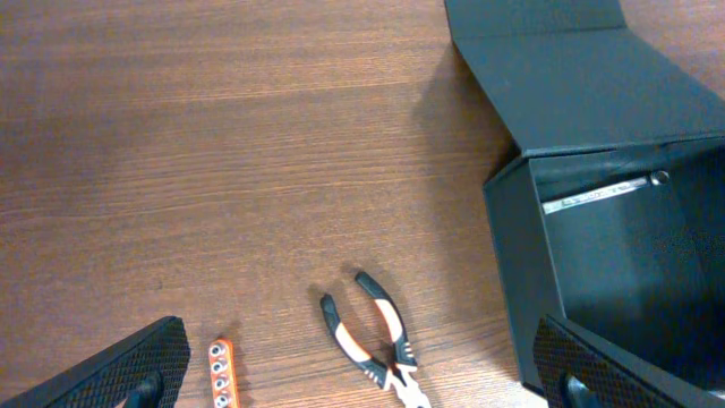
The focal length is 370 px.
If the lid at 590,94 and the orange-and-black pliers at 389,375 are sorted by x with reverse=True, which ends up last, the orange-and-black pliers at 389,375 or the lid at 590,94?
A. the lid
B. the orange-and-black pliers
B. the orange-and-black pliers
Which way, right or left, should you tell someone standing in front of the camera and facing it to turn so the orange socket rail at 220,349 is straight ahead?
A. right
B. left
A. right
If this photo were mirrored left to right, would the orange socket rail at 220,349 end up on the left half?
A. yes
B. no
B. no
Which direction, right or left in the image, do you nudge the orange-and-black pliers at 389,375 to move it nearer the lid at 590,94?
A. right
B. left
A. right
